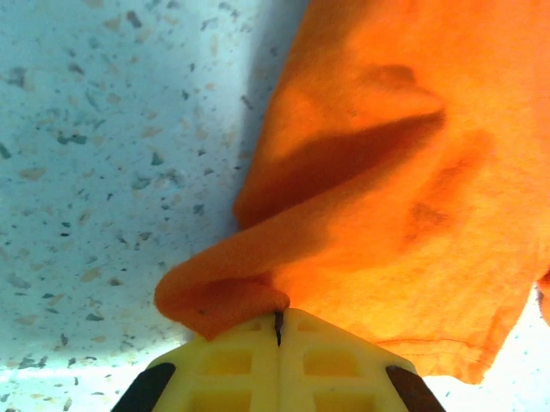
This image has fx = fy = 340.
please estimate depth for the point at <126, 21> 2.4 inches
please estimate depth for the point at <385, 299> 4.6 inches
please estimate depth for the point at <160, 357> 2.6 inches
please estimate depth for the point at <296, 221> 3.3 inches
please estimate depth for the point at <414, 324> 5.2 inches
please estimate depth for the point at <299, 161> 3.3 inches
